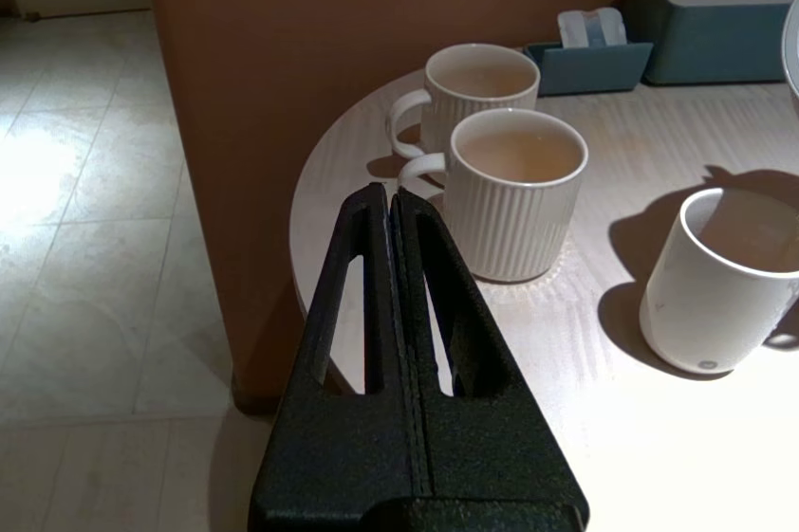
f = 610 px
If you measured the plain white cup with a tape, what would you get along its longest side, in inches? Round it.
5 inches
